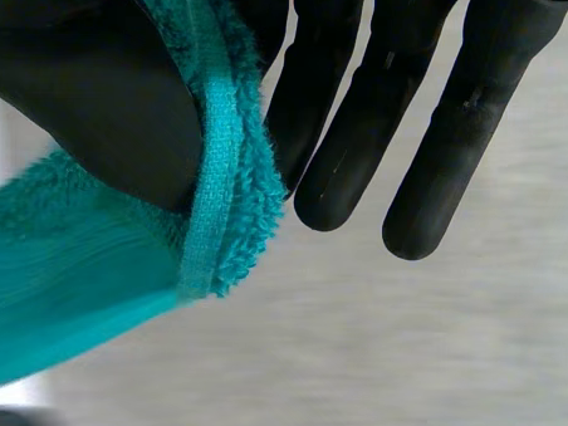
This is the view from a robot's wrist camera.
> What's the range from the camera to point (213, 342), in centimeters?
~60.5 cm
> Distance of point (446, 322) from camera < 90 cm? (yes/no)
Yes
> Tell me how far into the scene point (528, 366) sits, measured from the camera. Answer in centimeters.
~61.3 cm
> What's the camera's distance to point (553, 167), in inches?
~23.8 in
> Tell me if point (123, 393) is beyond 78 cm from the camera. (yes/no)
No
